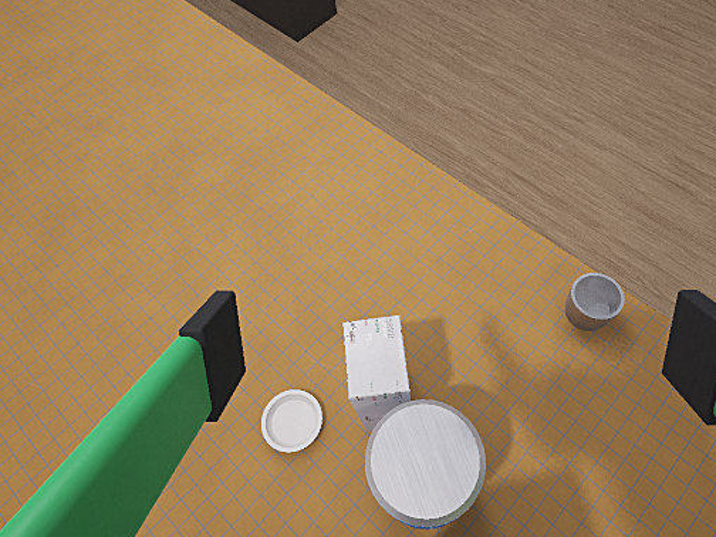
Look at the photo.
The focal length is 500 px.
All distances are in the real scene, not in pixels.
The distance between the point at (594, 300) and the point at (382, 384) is 235 mm.
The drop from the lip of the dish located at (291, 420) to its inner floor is 6 mm.
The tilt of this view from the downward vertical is 29°.
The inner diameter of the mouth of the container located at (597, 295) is 39 mm.
